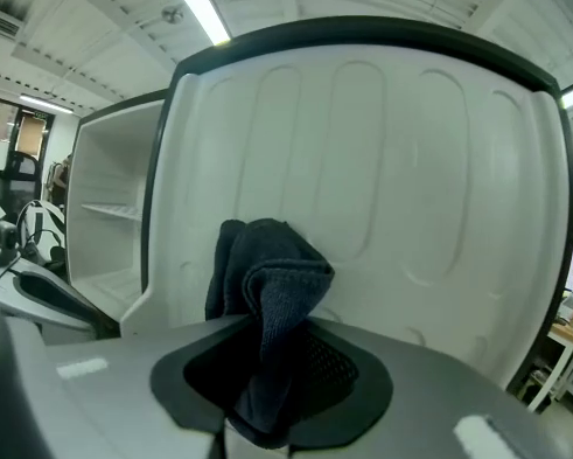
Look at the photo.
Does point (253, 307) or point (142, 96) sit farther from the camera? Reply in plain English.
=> It would be point (142, 96).
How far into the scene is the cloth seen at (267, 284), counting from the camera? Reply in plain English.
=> Estimated at 9.2cm.
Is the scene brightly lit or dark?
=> The scene is brightly lit, with strip lights on the ceiling.
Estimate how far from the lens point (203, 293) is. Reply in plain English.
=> Somewhere near 15.0cm.
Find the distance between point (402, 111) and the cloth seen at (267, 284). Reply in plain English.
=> ~13.8cm
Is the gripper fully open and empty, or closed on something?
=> The gripper is closed on something.
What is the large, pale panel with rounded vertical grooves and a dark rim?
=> It looks like the inside of an open fridge door.
